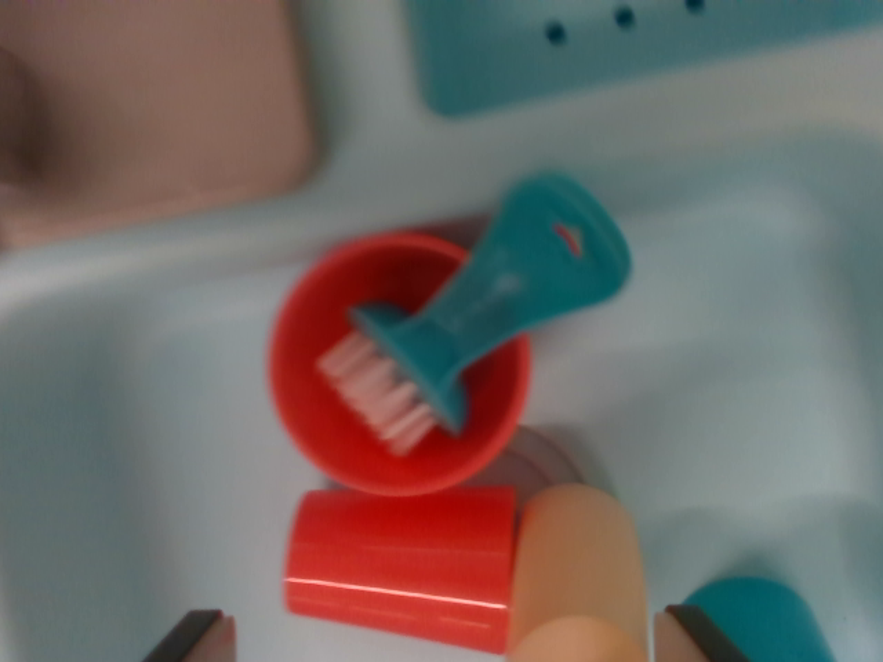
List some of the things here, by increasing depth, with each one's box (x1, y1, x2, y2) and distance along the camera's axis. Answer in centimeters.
1. brown plastic tray: [0, 0, 316, 245], 14.6 cm
2. teal scrub brush: [319, 175, 631, 455], 15.8 cm
3. orange plastic cup: [509, 484, 647, 662], 16.6 cm
4. red plastic cup: [284, 487, 516, 654], 19.4 cm
5. teal plastic tray: [406, 0, 883, 116], 19.5 cm
6. red bowl: [269, 233, 530, 495], 20.5 cm
7. teal cup: [684, 578, 835, 662], 20.6 cm

